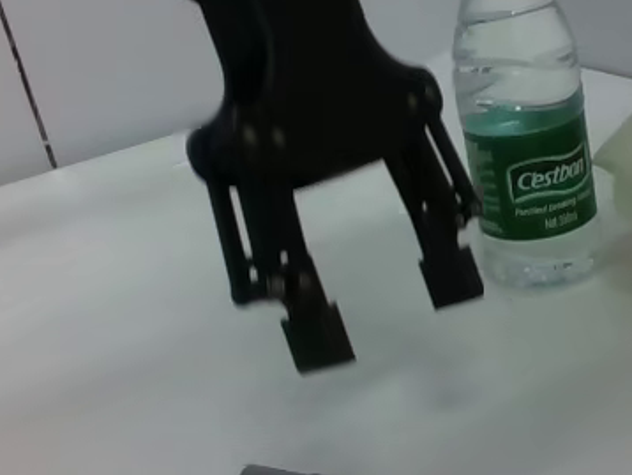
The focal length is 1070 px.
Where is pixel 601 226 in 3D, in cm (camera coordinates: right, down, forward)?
(15.5, -0.6, 57.1)

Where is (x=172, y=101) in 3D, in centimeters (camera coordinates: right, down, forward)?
(-12.5, -11.9, 94.8)

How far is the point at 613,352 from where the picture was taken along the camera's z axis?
45.0cm

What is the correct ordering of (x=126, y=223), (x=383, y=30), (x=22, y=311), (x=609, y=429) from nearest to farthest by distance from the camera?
(x=609, y=429) → (x=22, y=311) → (x=126, y=223) → (x=383, y=30)

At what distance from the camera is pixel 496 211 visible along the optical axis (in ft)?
1.65

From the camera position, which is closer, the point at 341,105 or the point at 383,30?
the point at 341,105

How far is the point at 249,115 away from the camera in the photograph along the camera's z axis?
332 millimetres

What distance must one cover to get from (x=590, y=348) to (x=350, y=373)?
108mm

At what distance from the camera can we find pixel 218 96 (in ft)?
3.15

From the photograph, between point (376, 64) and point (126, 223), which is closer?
point (376, 64)

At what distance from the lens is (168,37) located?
928 mm

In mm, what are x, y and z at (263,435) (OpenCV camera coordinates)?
(-21, 83, 453)

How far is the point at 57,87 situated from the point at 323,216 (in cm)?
33.8

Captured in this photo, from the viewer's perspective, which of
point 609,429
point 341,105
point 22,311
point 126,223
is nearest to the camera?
point 341,105

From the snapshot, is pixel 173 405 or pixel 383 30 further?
pixel 383 30

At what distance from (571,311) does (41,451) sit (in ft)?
0.80

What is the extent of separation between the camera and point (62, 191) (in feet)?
2.80

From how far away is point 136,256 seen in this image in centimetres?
68.5

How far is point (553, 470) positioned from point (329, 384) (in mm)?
127

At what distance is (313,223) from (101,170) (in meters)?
0.28

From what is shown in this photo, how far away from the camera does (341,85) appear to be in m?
0.34

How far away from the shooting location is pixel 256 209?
13.51 inches

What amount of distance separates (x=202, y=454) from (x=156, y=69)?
0.54 m
